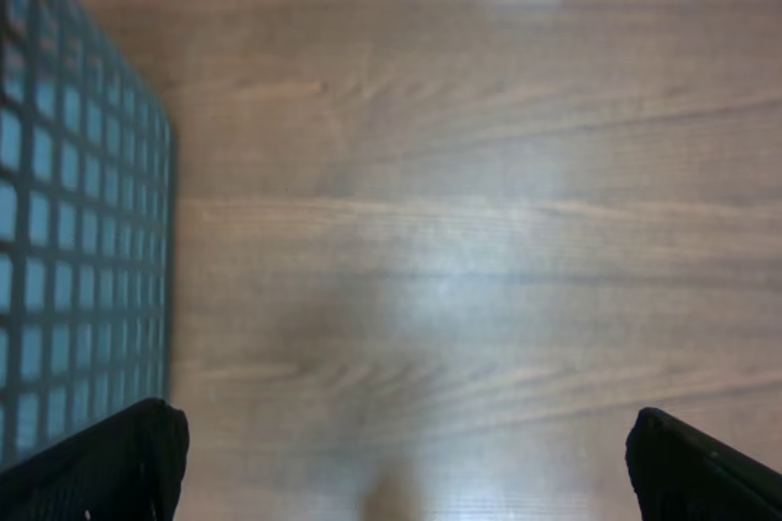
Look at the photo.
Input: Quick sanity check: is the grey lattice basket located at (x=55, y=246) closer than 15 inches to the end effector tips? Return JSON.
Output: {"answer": true}
